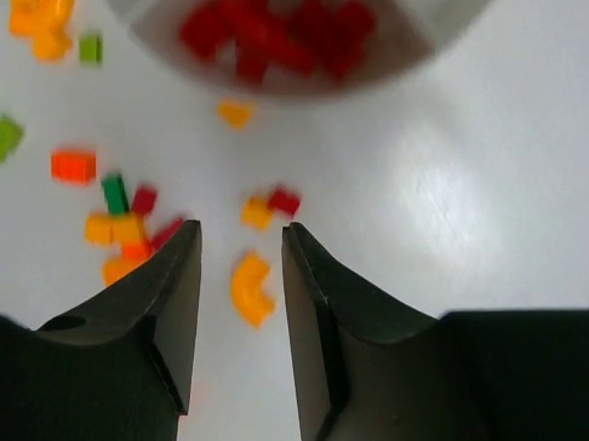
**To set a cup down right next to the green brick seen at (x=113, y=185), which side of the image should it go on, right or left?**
left

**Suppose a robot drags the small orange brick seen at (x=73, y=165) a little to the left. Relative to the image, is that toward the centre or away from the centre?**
away from the centre

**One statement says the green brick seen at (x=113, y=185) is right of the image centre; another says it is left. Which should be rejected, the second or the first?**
the first

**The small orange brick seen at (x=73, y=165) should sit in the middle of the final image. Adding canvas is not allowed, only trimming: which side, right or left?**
right

